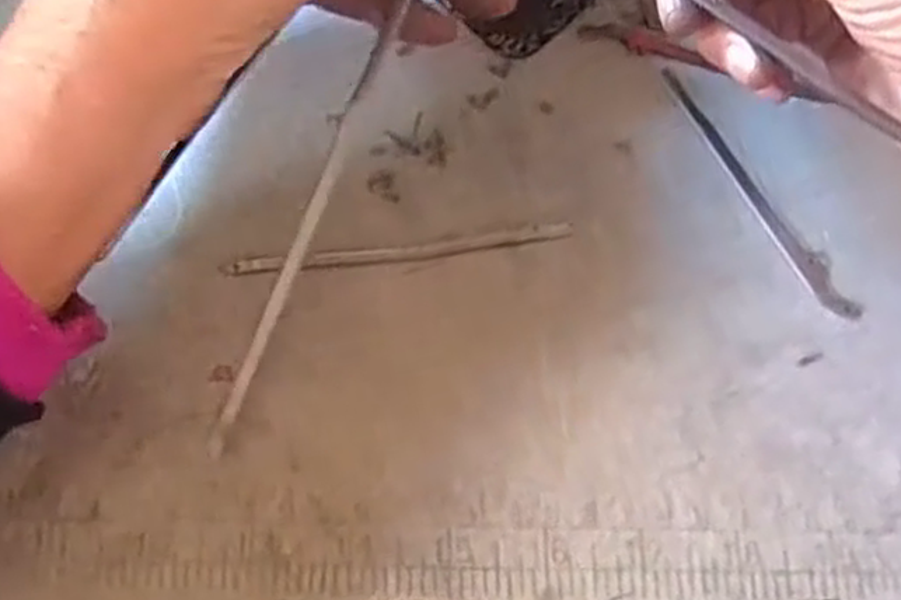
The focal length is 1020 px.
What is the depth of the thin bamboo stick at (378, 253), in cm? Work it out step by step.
Edges: (225, 273), (570, 233)
Physical size ≈ 9.8 cm
Size in the image = √((570 - 225)² + (273 - 233)²) = 347 px
Depth = focal length · physical size / size in the image = 1020 · 9.8 / 347 = 28.8 cm
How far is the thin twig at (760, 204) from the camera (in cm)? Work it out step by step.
Edges: (663, 77), (855, 320)
Physical size ≈ 9.1 cm
Size in the image = √((855 - 663)² + (320 - 77)²) = 310 px
Depth = focal length · physical size / size in the image = 1020 · 9.1 / 310 = 29.9 cm
